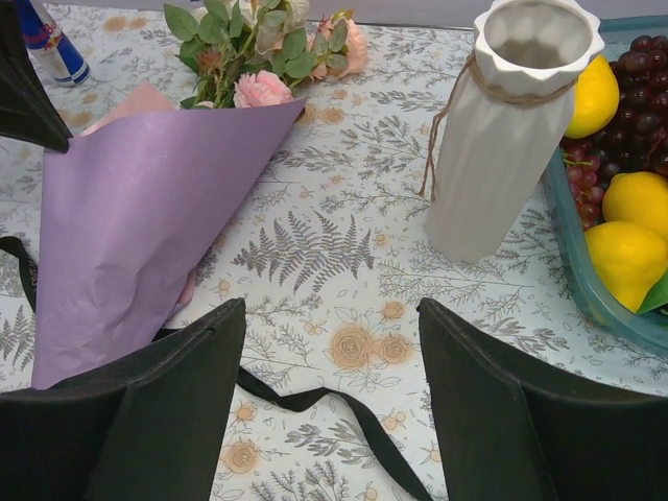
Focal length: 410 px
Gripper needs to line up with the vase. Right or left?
right
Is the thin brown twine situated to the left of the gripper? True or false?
false
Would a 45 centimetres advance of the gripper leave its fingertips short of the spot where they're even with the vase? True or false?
false
